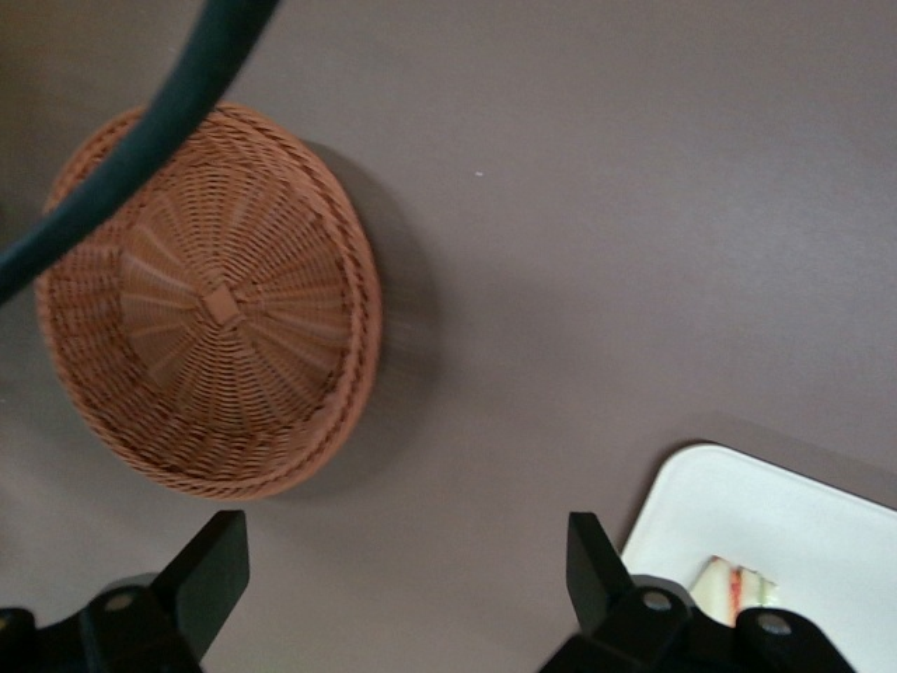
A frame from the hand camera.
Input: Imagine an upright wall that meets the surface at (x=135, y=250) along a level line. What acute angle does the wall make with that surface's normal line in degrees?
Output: 2 degrees.
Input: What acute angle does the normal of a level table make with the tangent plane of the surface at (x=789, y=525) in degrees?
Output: 90 degrees.
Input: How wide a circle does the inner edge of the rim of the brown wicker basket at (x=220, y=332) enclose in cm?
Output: 27.3 centimeters.
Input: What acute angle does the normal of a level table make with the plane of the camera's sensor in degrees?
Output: 72 degrees.
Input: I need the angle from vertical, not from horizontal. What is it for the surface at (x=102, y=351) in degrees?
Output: 34 degrees.
